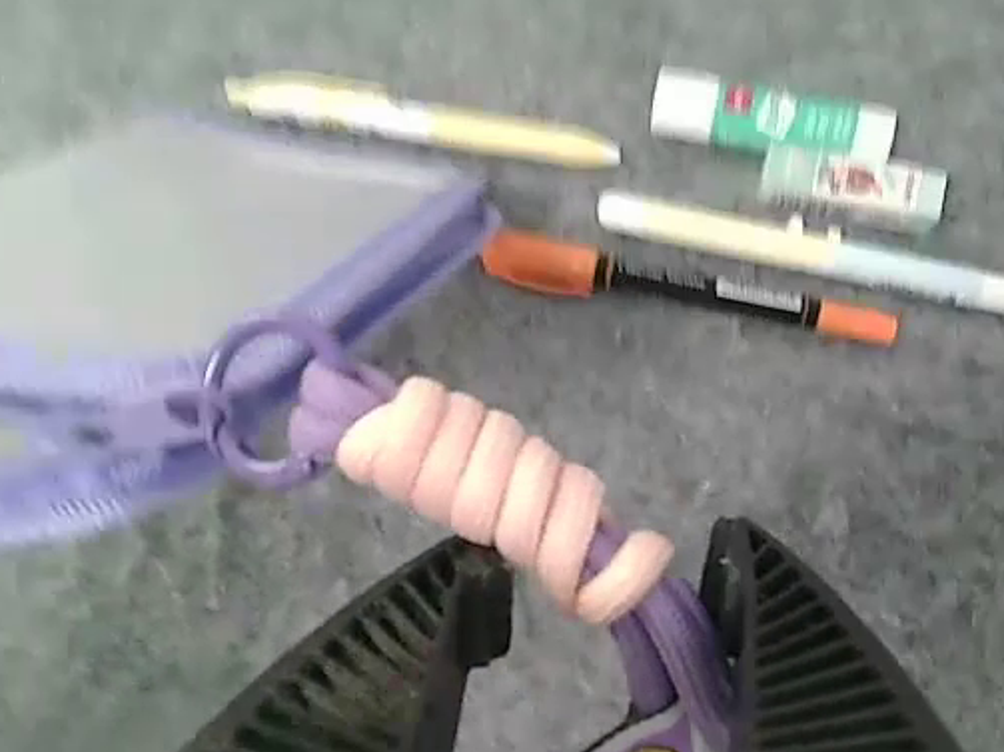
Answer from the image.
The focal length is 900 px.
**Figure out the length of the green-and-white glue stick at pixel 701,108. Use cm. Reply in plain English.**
The longest measurement of the green-and-white glue stick at pixel 701,108 is around 8.0cm.

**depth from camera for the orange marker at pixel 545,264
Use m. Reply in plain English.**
Looking through the camera, the orange marker at pixel 545,264 is about 0.299m away.

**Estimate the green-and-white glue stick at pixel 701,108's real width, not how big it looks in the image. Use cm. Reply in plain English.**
The width of the green-and-white glue stick at pixel 701,108 is 2.0cm.

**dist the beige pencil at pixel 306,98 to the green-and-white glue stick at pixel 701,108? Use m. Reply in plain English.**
Taking depth into account, the beige pencil at pixel 306,98 and the green-and-white glue stick at pixel 701,108 are 0.145m apart.

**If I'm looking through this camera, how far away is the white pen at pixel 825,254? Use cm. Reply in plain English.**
Looking through the camera, the white pen at pixel 825,254 is about 29.3cm away.

